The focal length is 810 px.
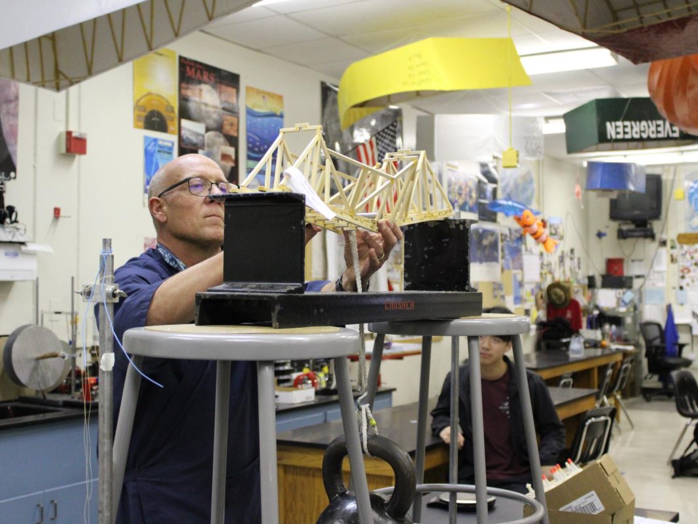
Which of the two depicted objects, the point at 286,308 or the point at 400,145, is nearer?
the point at 286,308

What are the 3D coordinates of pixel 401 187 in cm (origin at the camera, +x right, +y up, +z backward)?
(11, 15, -164)

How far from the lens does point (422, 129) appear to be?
674cm

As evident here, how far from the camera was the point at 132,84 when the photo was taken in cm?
536

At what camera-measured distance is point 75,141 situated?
4.87m

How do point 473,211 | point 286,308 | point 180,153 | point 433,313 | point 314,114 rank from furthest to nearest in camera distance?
point 473,211 → point 314,114 → point 180,153 → point 433,313 → point 286,308

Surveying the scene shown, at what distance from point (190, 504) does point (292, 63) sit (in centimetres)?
544

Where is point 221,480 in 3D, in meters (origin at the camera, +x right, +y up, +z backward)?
(-0.23, -0.39, -1.47)

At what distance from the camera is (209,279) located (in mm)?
1420

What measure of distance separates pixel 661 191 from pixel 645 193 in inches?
10.4

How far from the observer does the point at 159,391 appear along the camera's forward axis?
5.96ft

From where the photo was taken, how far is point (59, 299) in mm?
4894

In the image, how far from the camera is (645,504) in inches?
245

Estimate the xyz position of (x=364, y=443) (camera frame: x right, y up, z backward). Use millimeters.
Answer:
(27, -320, -1428)

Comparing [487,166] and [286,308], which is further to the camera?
[487,166]

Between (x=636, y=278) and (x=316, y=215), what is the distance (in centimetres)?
1297

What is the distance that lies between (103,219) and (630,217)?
33.0 ft

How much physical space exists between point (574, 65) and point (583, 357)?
11.1 feet

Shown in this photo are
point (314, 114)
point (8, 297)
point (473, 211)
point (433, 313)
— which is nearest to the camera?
point (433, 313)

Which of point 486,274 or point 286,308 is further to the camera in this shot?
point 486,274

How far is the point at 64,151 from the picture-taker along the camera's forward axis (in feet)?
16.0

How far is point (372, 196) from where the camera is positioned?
1549 millimetres

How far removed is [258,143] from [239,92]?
412 mm
